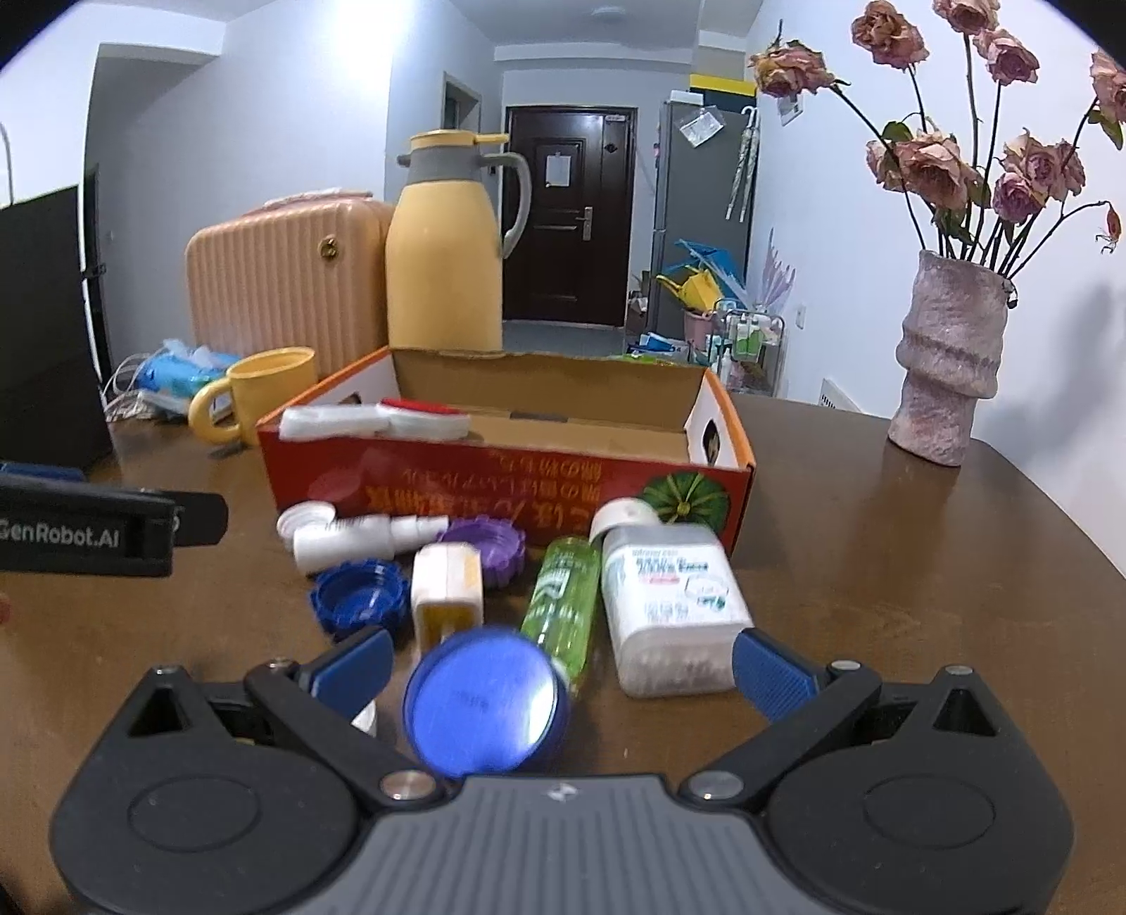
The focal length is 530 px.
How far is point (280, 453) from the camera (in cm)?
31.9
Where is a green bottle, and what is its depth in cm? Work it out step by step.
Pixel: (561, 608)
Endpoints: (529, 604), (593, 615)
Size in pixels = √((593 − 529)² + (615 − 604)²) = 65 px
Physical size ≈ 3.0 cm
Distance from the camera = focal length × physical size ÷ size in pixels = 530 × 3.0 ÷ 65 = 24.5 cm
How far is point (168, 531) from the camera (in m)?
0.116
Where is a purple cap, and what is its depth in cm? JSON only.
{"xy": [498, 541], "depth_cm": 30.0}
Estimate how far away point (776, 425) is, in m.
0.554
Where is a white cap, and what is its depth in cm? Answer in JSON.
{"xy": [307, 512], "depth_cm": 32.5}
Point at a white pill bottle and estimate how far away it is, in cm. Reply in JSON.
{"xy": [678, 614], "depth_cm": 22.1}
